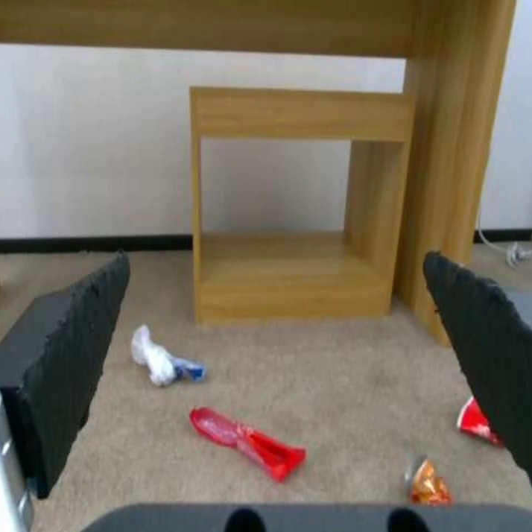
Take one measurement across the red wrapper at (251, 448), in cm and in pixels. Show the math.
True size ≈ 21.5 cm
Edge pixels: (190, 423), (297, 467)
Size in the image = √((297 − 190)² + (467 − 423)²) = 116 px
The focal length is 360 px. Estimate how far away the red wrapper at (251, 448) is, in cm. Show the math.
Depth = focal length × true size / size in the image = 360 × 21.5 / 116 = 66.7 cm
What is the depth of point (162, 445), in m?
0.680
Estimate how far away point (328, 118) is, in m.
0.935
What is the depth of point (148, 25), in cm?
101.1
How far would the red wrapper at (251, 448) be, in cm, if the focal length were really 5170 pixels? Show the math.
Depth = focal length × true size / size in the image = 5170 × 21.5 / 116 = 958.2 cm
